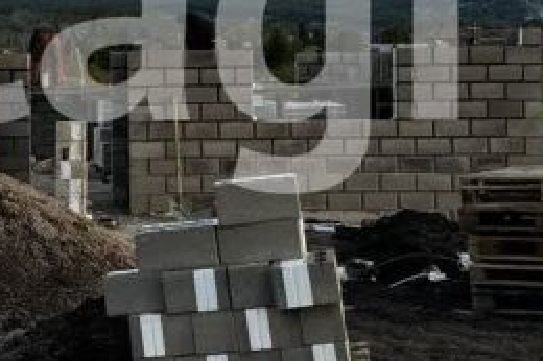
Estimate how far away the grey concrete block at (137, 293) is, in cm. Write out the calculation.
Endpoints: (103, 293), (163, 294)
True size ≈ 35.4 cm
Size in pixels = √((163 − 103)² + (294 − 293)²) = 60 px
Focal length ≈ 1450 px
Distance = focal length × true size ÷ size in pixels = 1450 × 35.4 ÷ 60 = 855.5 cm
